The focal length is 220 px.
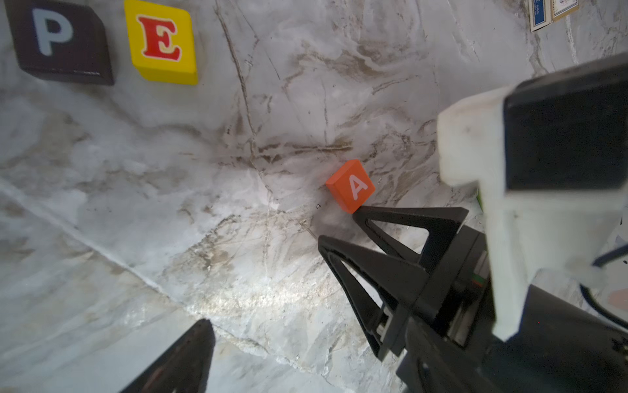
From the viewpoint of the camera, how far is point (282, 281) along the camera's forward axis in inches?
6.97

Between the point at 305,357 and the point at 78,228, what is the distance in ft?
0.607

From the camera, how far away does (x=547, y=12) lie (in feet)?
0.778

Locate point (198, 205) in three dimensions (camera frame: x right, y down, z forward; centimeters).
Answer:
(-7.4, 0.1, 14.6)

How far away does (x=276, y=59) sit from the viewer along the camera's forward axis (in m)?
0.153

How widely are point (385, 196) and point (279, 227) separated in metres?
0.103

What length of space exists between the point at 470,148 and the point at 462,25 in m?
0.228

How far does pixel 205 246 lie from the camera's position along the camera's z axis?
0.151m

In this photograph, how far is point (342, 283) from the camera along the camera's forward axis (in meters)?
0.149

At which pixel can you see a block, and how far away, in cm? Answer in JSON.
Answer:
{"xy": [352, 185], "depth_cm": 17.2}

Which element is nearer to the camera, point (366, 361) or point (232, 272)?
point (232, 272)

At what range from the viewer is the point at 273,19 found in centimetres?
14.9

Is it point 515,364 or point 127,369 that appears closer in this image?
point 515,364

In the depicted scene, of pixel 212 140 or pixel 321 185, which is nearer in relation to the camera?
pixel 212 140

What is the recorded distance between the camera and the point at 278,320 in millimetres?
180

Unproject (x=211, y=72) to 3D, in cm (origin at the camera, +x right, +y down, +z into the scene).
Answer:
(-6.2, -7.7, 13.9)

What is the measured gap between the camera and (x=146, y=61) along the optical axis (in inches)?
4.38

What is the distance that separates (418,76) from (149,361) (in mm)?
298
